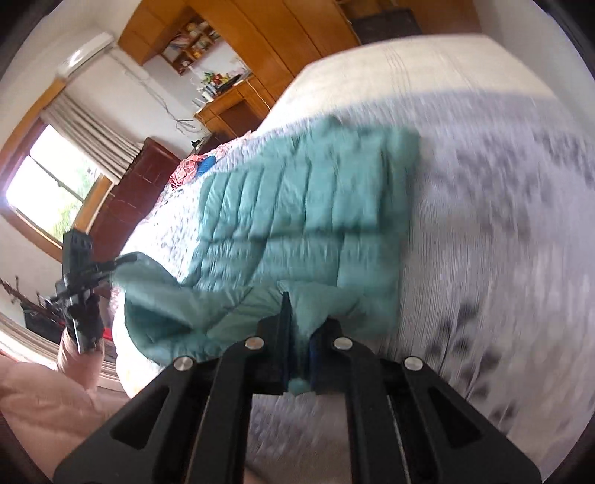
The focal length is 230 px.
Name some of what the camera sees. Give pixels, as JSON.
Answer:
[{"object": "window", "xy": [48, 185]}]

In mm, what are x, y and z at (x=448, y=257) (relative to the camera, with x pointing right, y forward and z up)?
(179, 233, -12)

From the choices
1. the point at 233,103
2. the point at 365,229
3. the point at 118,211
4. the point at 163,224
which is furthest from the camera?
the point at 233,103

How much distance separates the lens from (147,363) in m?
0.408

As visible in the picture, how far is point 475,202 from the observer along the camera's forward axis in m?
0.236

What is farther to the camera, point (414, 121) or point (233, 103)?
point (233, 103)

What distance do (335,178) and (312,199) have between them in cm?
5.2

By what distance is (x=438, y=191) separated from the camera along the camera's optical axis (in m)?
0.277

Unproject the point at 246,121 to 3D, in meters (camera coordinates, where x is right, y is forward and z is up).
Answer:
(-0.665, 2.569, 1.607)

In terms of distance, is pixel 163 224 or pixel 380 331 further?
pixel 163 224

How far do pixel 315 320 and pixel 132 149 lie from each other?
2926 mm

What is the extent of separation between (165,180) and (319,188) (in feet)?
8.490

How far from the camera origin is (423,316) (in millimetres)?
216

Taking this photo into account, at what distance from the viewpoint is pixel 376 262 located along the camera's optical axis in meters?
0.247

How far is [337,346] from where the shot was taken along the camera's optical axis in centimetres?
7.9

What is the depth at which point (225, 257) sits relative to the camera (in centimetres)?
39.0

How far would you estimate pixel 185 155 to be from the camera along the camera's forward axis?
8.439ft

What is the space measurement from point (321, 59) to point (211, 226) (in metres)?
2.052
